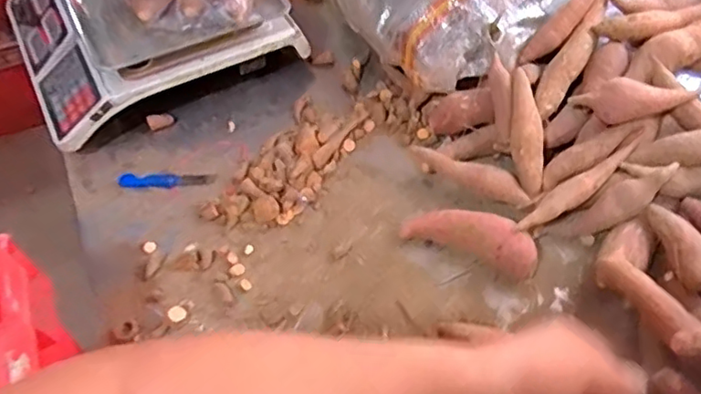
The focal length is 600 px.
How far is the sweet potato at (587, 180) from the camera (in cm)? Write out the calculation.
Edges: (517, 227), (639, 144)
Physical size parallel to the image plane ≈ 16.5 cm
Size in pixels = sqrt((639 - 517)^2 + (227 - 144)^2) = 148 px
Depth = focal length * physical size / size in pixels = 600 * 16.5 / 148 = 66.9 cm
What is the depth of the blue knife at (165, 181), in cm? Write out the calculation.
Edges: (117, 180), (214, 180)
Physical size parallel to the image plane ≈ 11.7 cm
Size in pixels = 214 - 117 = 97 px
Depth = focal length * physical size / size in pixels = 600 * 11.7 / 97 = 72.4 cm
